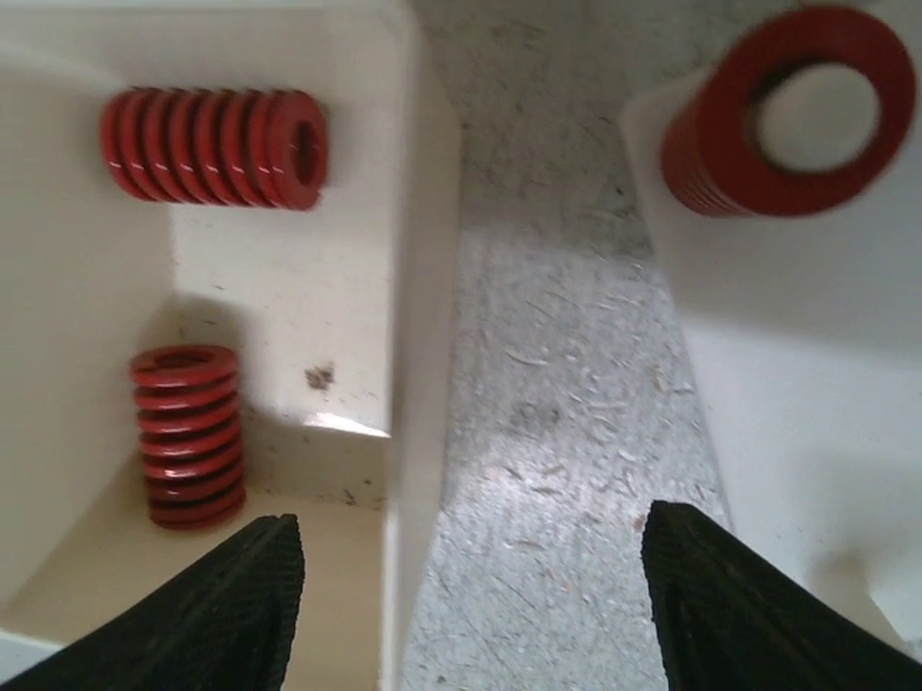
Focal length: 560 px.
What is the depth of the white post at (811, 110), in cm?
7.9
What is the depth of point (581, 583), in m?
0.182
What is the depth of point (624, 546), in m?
0.176
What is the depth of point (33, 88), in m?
0.130
